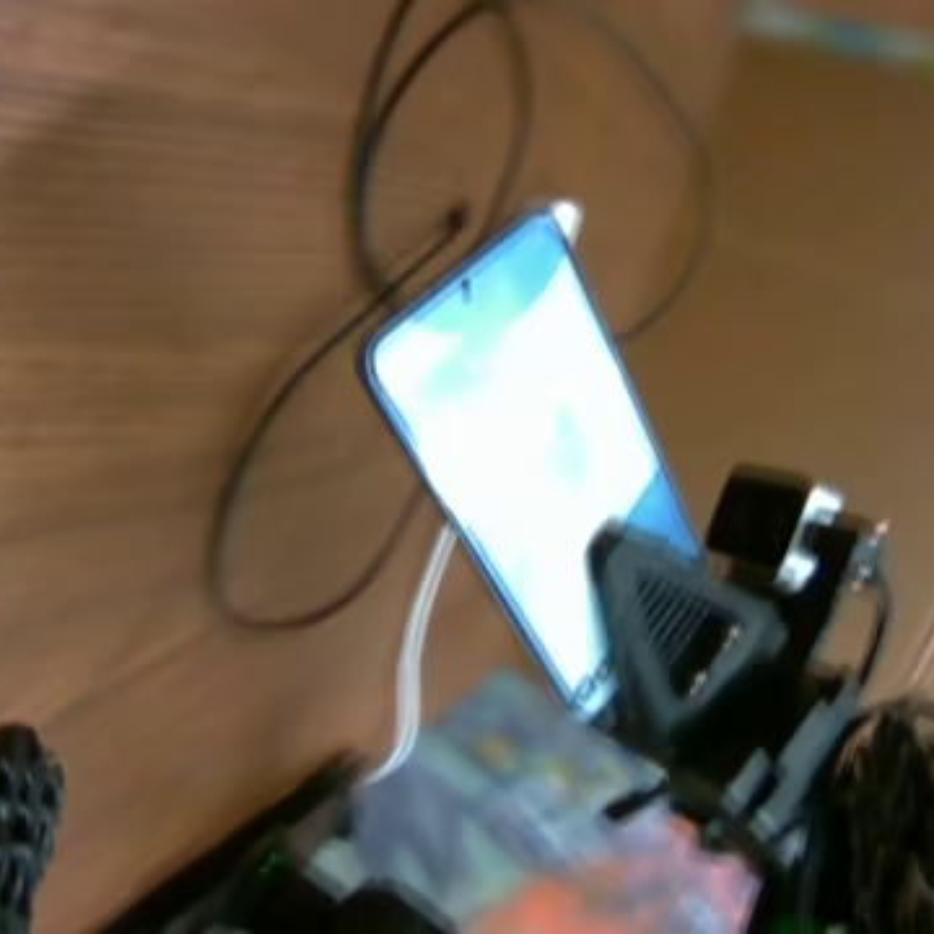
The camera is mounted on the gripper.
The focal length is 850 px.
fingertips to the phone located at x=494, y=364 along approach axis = 6.2 inches
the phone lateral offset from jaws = right: 0.4 inches
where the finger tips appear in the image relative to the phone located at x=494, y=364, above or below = below
